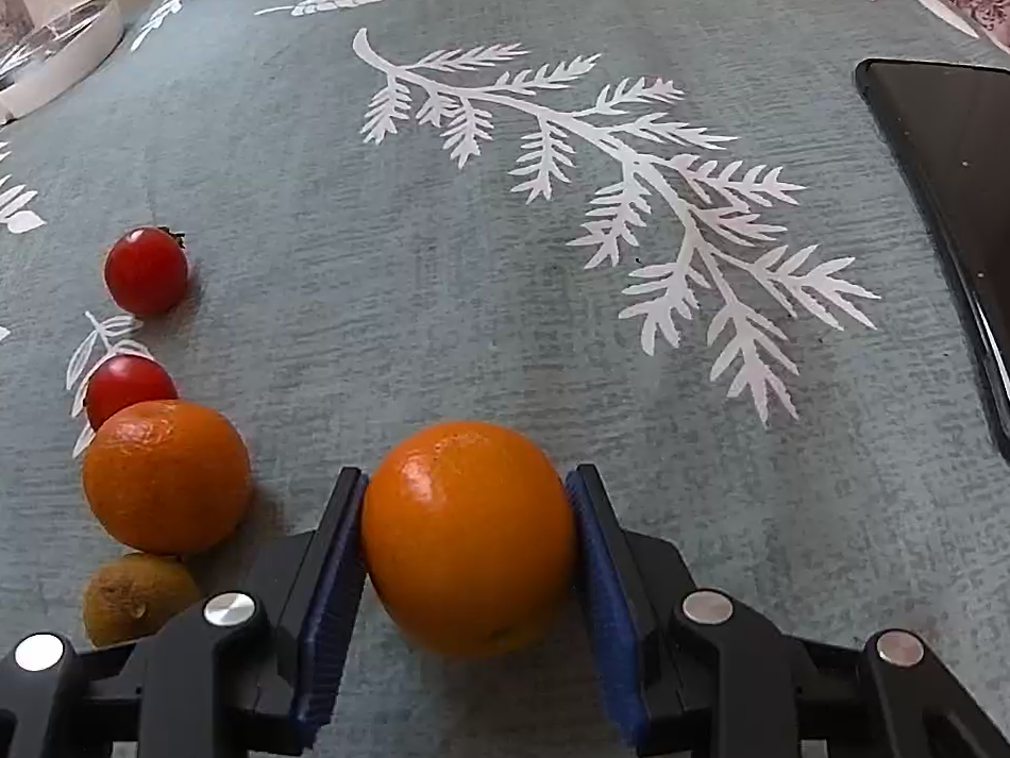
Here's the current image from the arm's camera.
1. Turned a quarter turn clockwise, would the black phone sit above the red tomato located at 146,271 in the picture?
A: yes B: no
B: no
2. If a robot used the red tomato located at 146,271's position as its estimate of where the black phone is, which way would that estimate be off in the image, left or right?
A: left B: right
A: left
